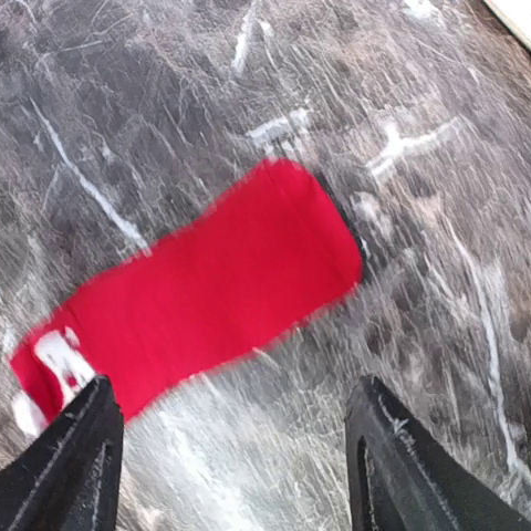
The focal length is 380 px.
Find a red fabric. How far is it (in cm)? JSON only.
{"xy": [271, 254], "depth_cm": 19.4}
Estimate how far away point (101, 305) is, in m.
0.208
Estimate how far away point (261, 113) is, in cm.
21.5
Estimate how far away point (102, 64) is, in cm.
25.1
